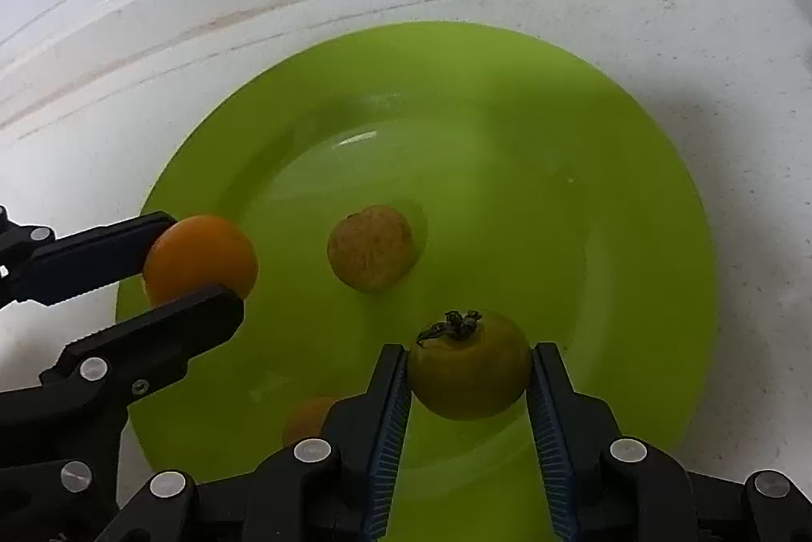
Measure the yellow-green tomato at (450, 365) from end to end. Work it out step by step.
Actual span ≈ 2.9 cm
Endpoints: (407, 365), (530, 365)
Span in the image = 530 - 407 = 123 px
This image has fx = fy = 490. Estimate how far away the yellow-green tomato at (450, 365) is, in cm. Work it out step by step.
Distance from the camera = focal length * actual span / span in the image = 490 * 2.9 / 123 = 11.6 cm
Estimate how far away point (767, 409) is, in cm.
13.8
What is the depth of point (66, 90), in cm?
26.8
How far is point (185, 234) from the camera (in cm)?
12.7
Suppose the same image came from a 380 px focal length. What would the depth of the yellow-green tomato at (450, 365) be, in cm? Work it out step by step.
Distance from the camera = focal length * actual span / span in the image = 380 * 2.9 / 123 = 9.0 cm
